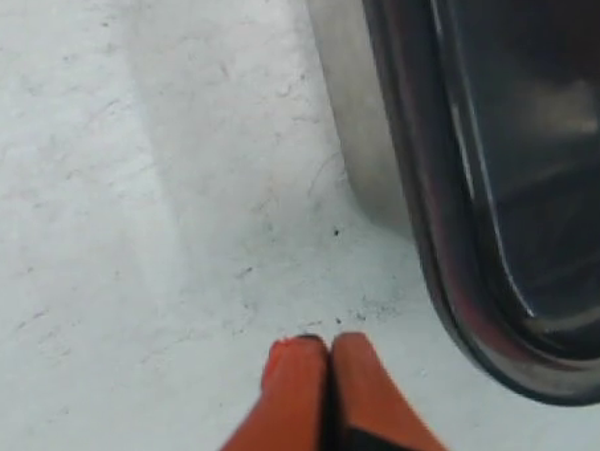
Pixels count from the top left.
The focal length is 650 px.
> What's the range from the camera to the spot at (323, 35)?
7.3 inches.
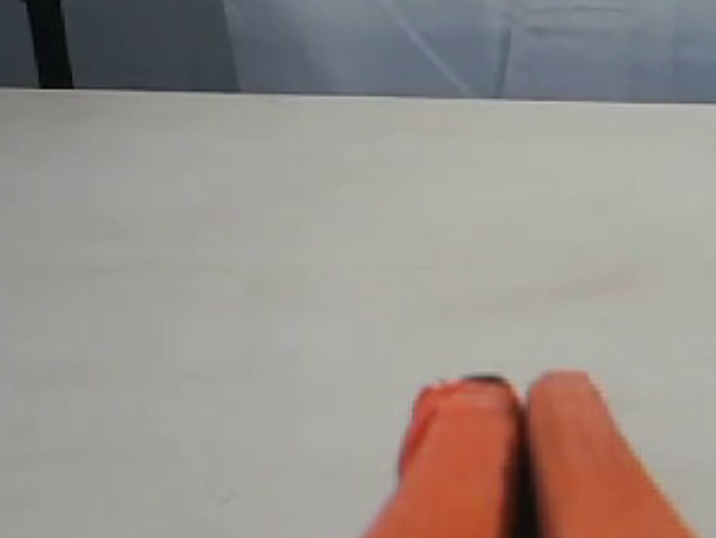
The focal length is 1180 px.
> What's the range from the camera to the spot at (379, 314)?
19.8 inches.
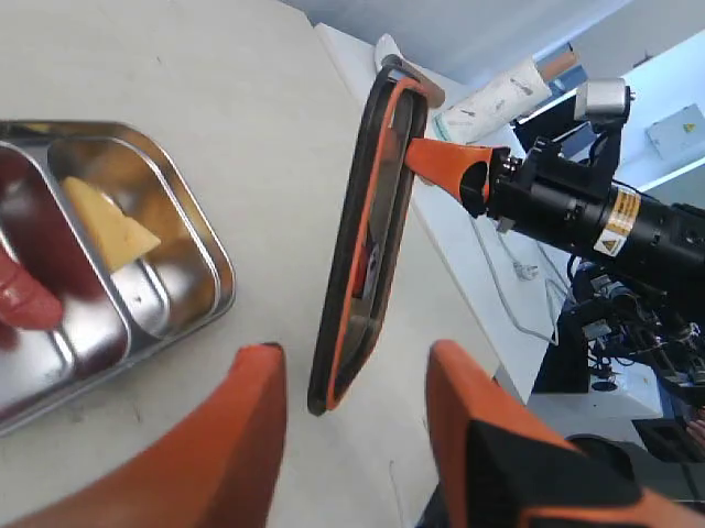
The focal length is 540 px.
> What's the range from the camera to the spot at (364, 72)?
41.7 inches.
